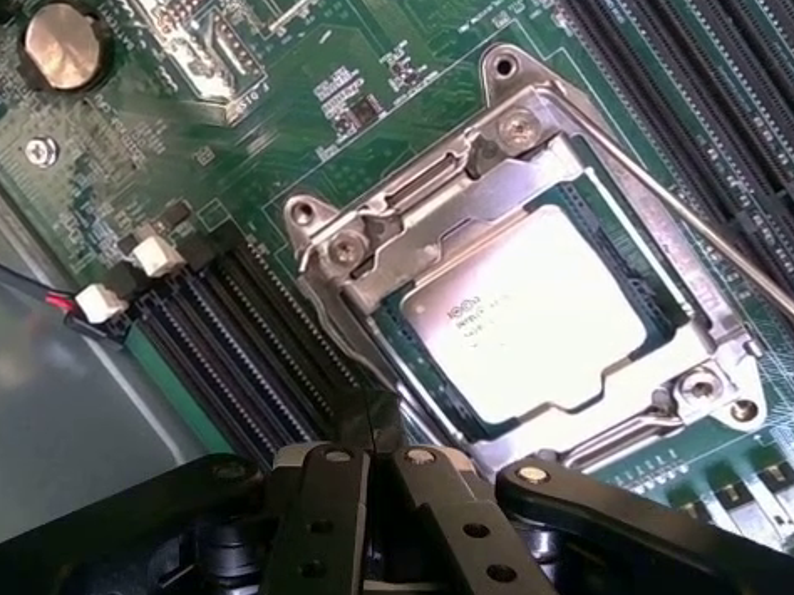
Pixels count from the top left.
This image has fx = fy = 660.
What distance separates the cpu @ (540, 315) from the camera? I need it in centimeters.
about 14.6cm

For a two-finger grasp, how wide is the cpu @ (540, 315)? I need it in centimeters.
about 4.3cm

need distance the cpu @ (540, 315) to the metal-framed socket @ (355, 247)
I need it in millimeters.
about 44mm

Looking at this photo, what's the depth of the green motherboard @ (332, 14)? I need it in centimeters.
about 14.8cm

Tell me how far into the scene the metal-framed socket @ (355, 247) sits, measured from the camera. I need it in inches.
about 6.0in

